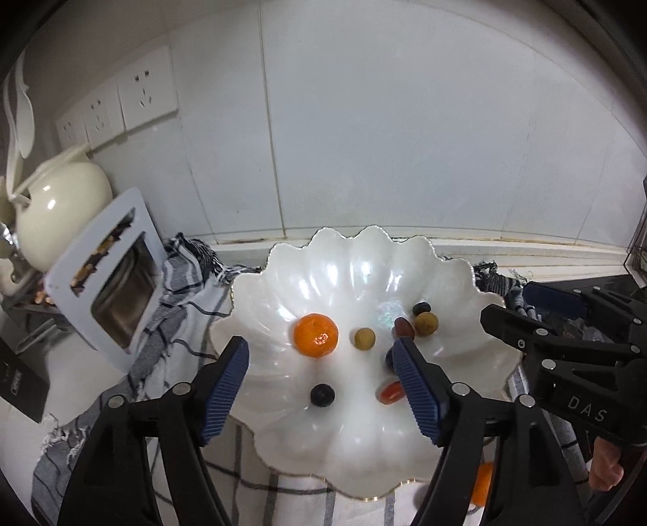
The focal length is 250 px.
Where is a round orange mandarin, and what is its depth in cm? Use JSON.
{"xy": [316, 335], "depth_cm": 23.0}
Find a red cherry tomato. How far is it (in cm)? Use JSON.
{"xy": [390, 393], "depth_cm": 19.9}
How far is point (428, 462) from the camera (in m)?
0.132
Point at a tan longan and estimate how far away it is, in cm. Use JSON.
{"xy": [365, 339], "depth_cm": 24.8}
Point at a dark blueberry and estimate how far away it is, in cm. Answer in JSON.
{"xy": [322, 395], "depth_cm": 20.4}
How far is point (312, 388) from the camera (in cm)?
21.1
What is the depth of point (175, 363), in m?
0.231
